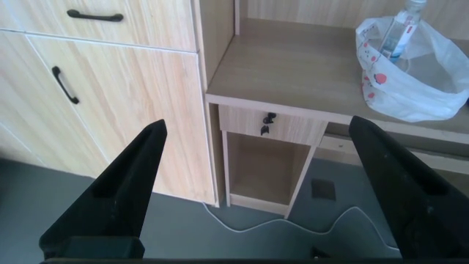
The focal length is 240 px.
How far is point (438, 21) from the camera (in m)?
0.783
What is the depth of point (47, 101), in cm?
75.8
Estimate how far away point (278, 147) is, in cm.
118.0
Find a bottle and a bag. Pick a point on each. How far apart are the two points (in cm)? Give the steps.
Bottle: at (404, 24), depth ≈ 57.8 cm
Bag: at (415, 89), depth ≈ 52.0 cm
Difference across the image ≈ 16.8 cm
Depth difference = 57.8 − 52.0 = 5.8 cm
Straight-line distance = √(difference across the image² + depth difference²) = √(16.8² + 5.8²) = 17.8 cm
